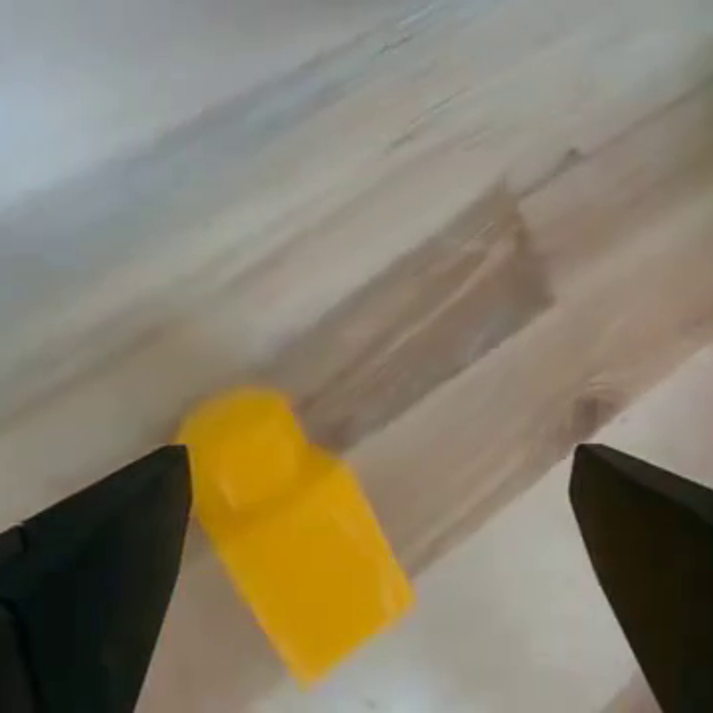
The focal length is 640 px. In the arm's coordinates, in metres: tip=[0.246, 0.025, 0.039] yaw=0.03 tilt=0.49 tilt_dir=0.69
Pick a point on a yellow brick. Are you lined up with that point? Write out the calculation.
Yellow brick: at (290, 527)
Spot straight below the gripper: (326, 445)
Offset right in the image ≈ -0.010 m
Offset up in the image ≈ -0.015 m
Image right, in the arm's axes = (cos(yaw), sin(yaw)) = (cos(0.03), sin(0.03)) = (1.000, 0.030)
Image up, in the arm's axes = (-sin(yaw), cos(yaw)) = (-0.030, 1.000)
Move = offset right × image right + offset up × image up = -0.010 × (1.000, 0.030) + (-0.015) × (-0.030, 1.000) = (-0.010, -0.015) m
New position = tip + move = (0.246, 0.025) + (-0.010, -0.015) = (0.236, 0.010) m
Distance to move = √((-0.010)² + (-0.015)²) = 0.018 m
Lined up (within 0.02 m)? 0.018 < 0.02, so yes
